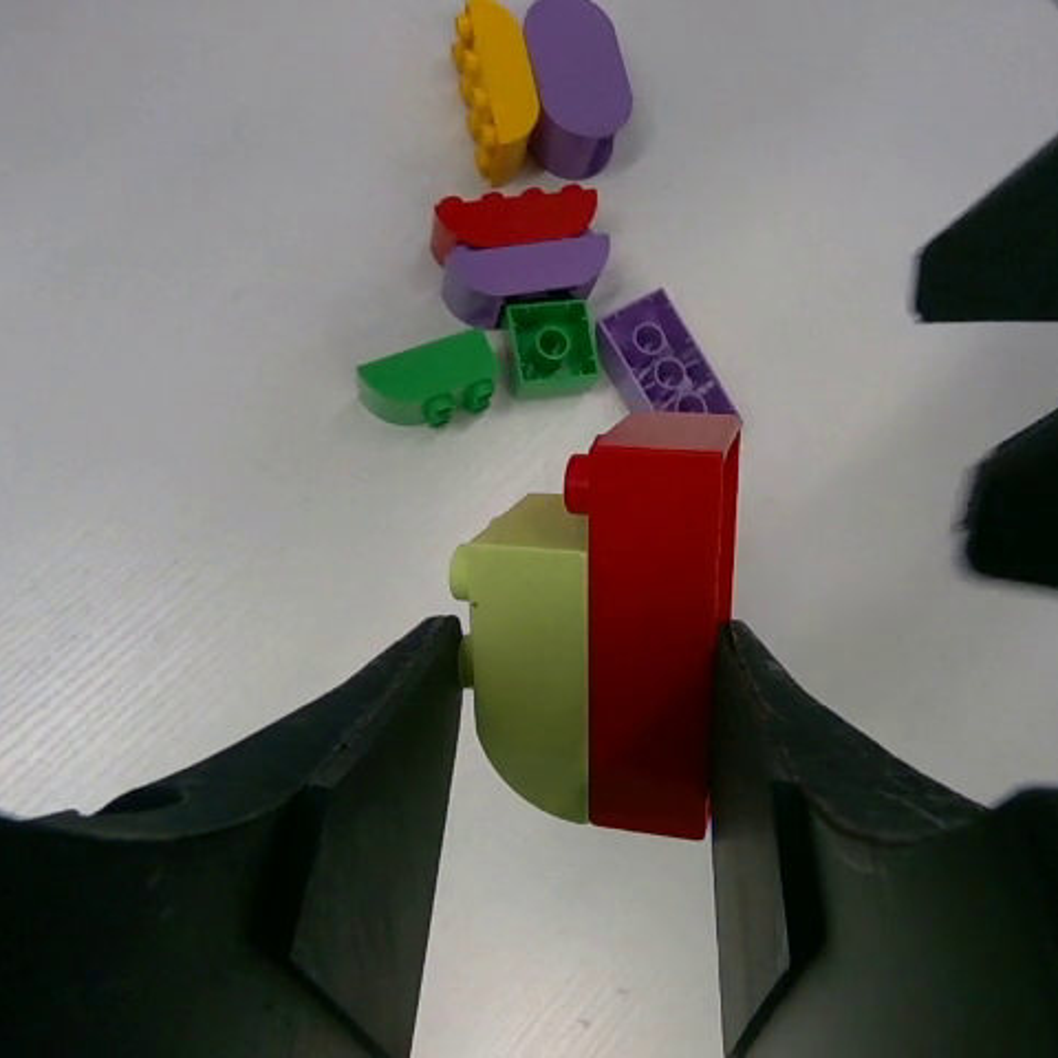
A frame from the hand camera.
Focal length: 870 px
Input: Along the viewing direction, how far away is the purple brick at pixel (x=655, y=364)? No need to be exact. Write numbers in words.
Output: thirteen inches
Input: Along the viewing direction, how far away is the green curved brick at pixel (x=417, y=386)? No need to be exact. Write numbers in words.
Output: twelve inches
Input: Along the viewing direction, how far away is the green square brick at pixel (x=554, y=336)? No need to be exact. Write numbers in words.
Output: thirteen inches
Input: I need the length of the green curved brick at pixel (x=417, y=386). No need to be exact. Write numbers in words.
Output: two inches
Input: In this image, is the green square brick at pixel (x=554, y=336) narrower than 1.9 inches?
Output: yep
